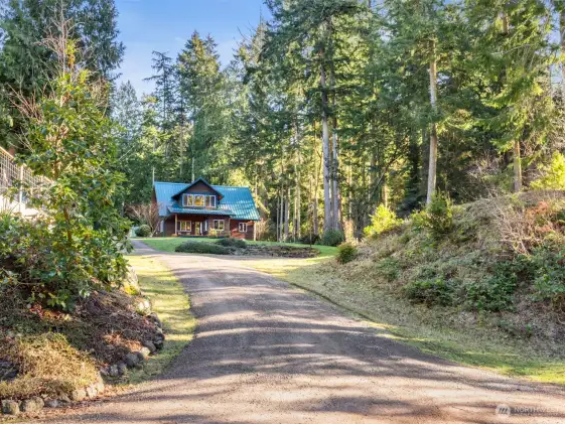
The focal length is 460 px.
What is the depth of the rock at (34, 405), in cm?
540.4
